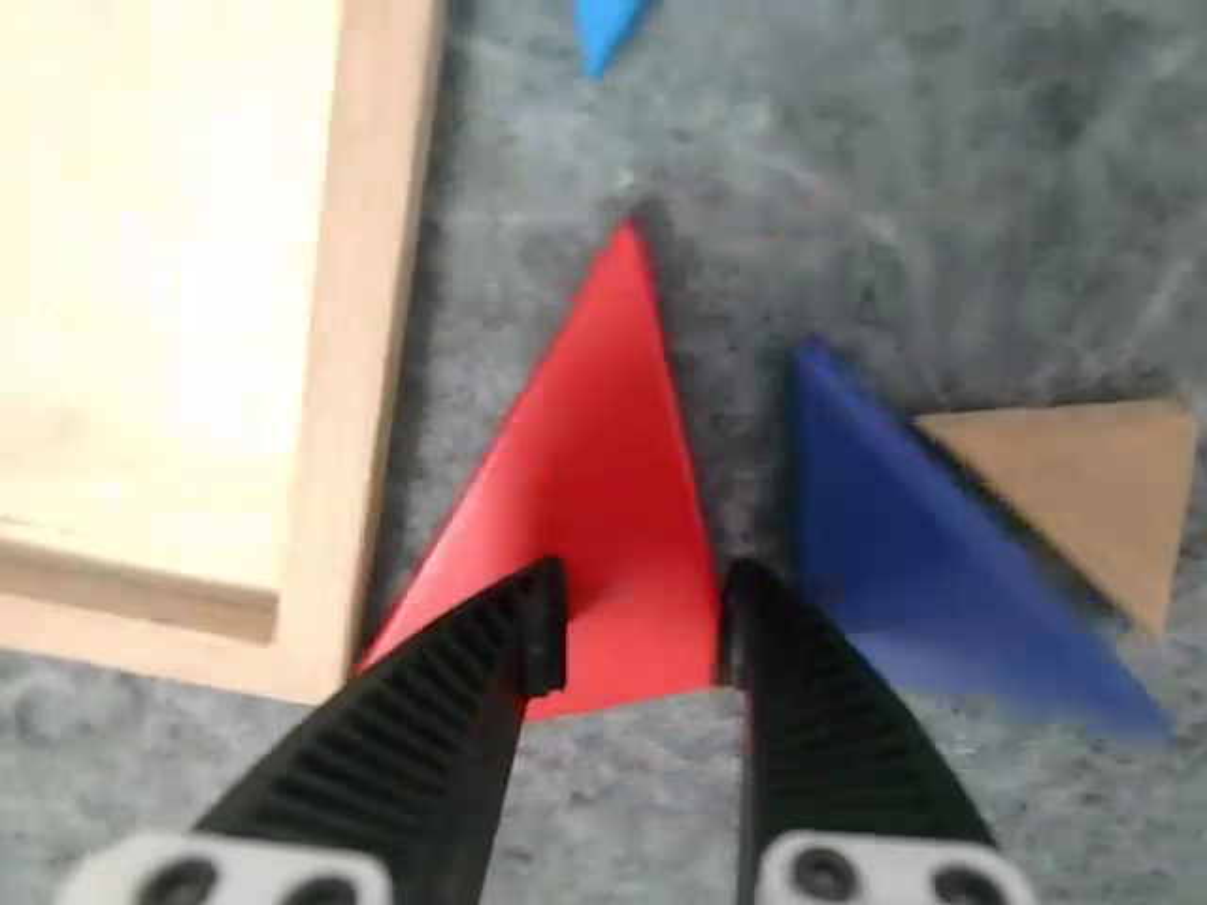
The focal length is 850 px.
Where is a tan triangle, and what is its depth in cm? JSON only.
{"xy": [1087, 481], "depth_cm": 11.3}
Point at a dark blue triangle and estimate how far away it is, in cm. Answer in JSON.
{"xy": [925, 564], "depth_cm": 10.4}
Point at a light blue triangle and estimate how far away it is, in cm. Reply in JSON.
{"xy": [608, 29], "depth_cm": 9.3}
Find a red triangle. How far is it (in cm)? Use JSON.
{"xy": [595, 474], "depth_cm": 11.6}
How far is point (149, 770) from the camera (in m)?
0.145
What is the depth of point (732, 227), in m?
0.109
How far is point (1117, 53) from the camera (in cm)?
10.0
